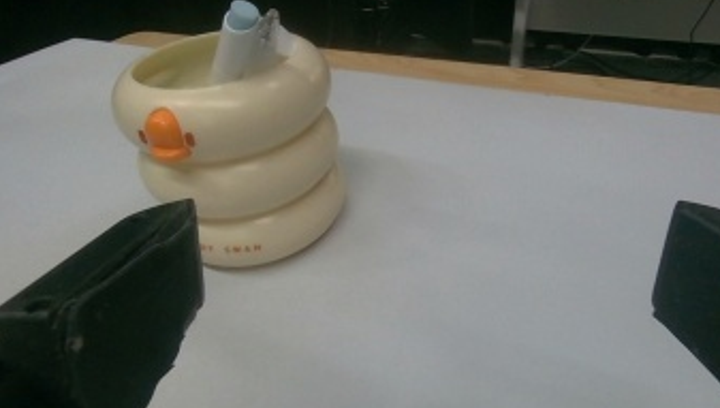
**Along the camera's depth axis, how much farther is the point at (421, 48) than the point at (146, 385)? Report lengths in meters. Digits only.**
1.894

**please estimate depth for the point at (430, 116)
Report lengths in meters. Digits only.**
0.362

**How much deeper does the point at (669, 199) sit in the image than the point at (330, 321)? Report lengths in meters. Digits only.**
0.042

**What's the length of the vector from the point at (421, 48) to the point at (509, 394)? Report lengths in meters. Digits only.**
1.943

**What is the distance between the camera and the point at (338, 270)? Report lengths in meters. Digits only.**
0.240

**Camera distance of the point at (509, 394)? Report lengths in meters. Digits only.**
0.179

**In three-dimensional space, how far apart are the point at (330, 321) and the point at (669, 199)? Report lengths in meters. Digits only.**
0.204

